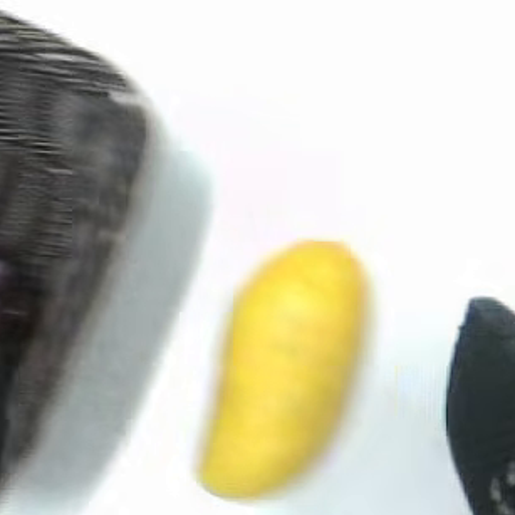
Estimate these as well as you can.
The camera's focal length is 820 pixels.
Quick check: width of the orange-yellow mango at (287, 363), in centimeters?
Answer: Around 6.0 cm.
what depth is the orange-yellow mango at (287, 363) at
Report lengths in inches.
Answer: Around 13.6 in.
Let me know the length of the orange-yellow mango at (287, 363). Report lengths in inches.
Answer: Around 4.4 in.
